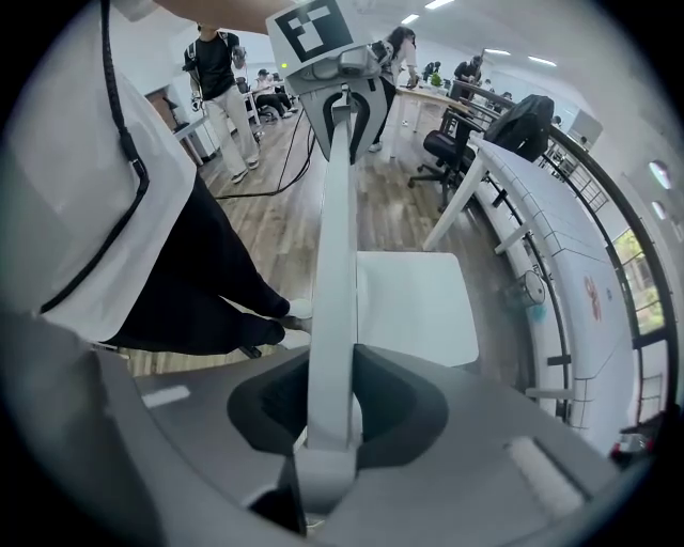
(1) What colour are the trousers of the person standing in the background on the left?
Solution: White or cream
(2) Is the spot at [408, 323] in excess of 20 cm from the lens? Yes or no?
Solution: Yes.
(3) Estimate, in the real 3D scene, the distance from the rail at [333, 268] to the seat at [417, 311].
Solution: 44.5 cm.
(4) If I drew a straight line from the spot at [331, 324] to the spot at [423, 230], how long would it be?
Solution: 128.8 cm.
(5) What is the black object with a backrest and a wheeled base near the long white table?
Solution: It is an office swivel chair.
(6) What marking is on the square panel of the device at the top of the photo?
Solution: A black and white square marker
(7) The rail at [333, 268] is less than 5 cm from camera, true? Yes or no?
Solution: No.
